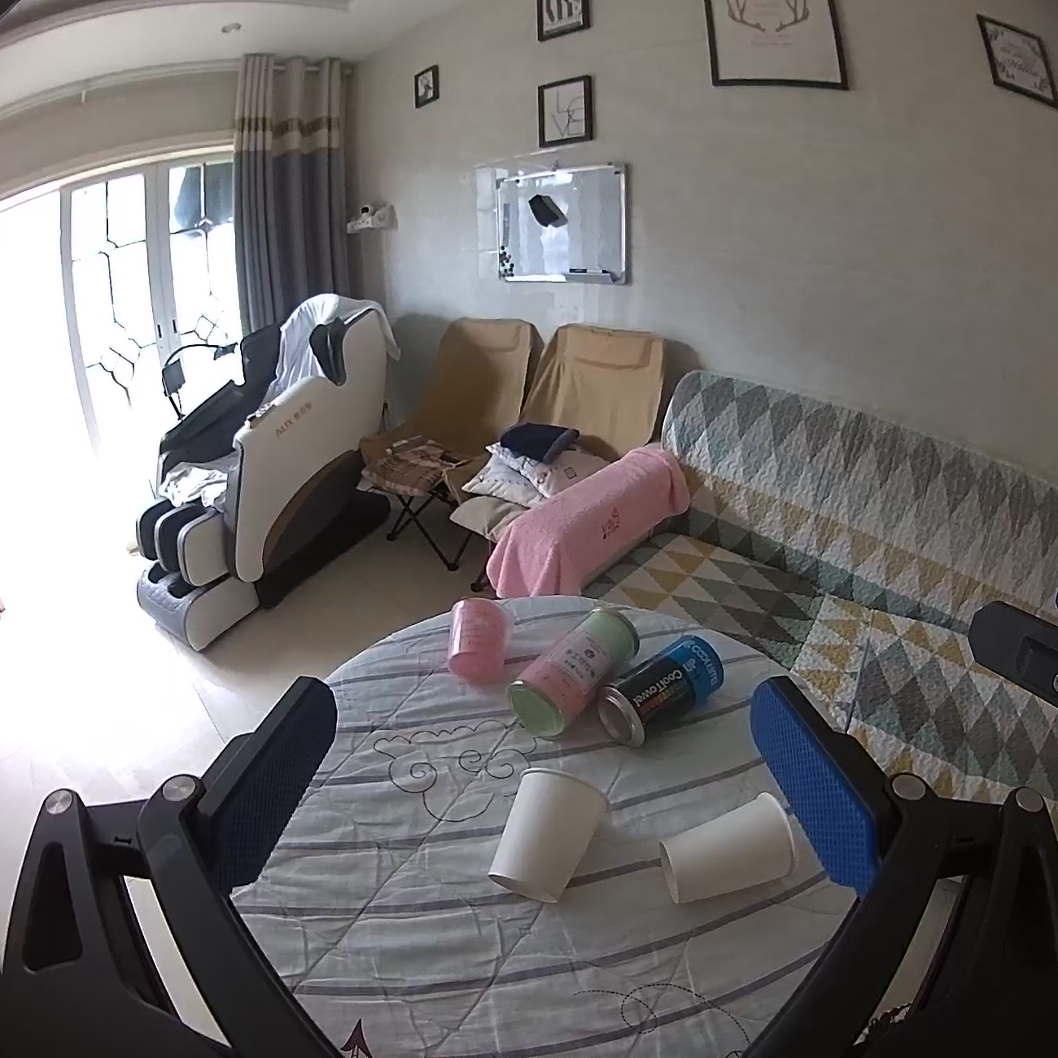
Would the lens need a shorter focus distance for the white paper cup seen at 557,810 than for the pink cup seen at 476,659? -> yes
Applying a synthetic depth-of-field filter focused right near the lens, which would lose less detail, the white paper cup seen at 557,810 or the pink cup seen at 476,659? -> the white paper cup
